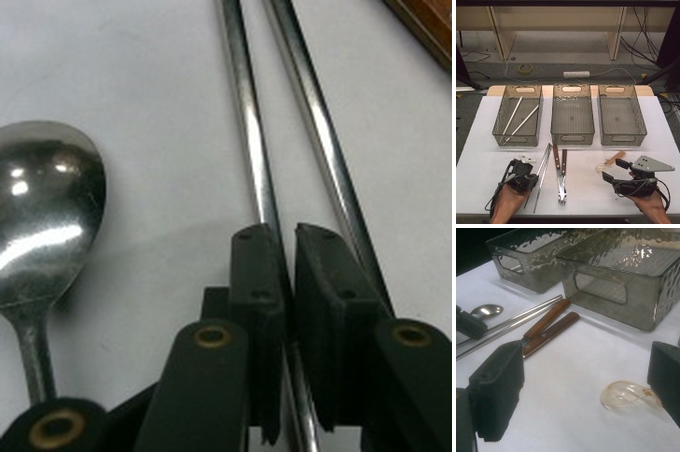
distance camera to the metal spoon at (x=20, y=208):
10.1 cm
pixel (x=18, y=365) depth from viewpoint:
10.4 cm
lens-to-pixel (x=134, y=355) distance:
10.6 cm
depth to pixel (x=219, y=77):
12.5 cm
